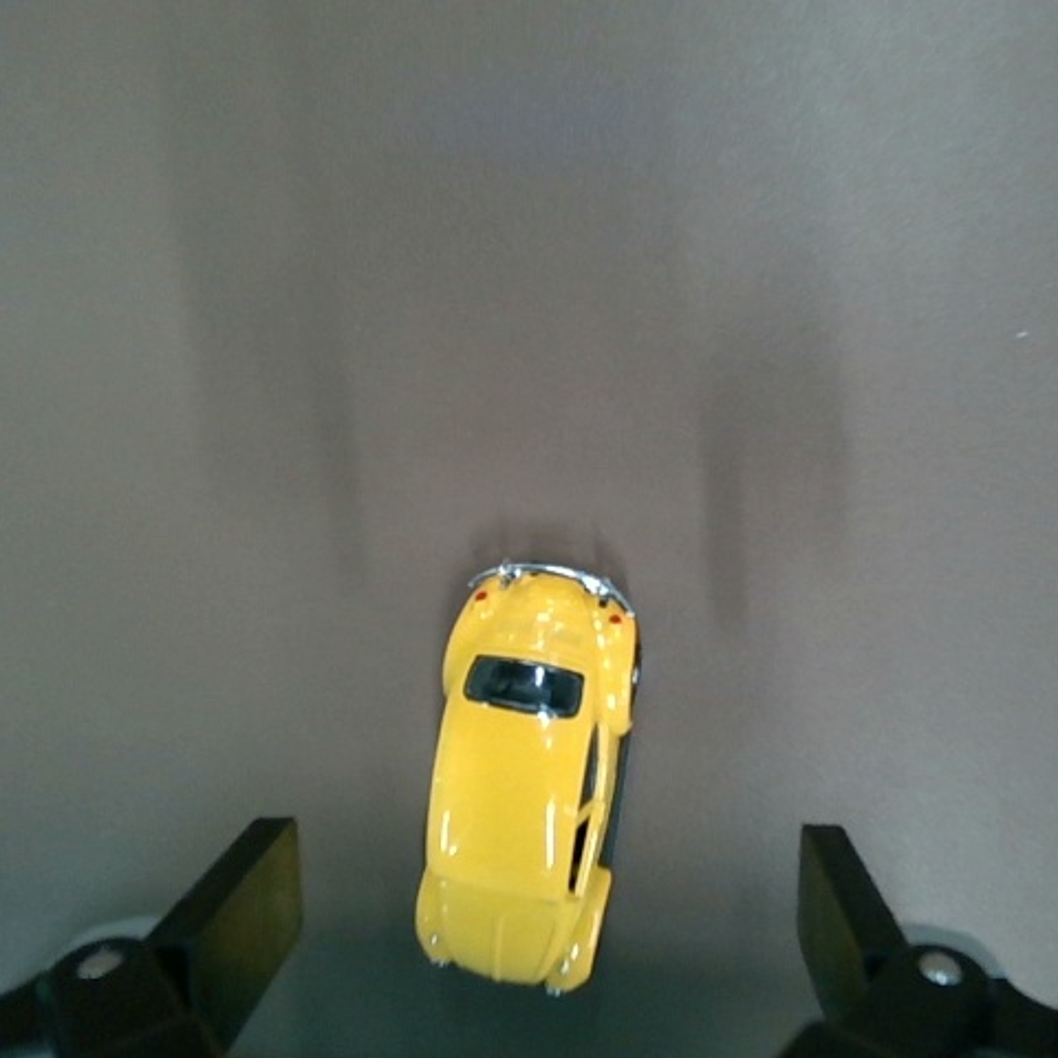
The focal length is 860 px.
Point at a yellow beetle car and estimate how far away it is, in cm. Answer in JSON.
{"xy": [543, 649], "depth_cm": 18.4}
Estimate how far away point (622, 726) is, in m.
0.192
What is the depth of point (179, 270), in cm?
21.6
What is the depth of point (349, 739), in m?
0.230
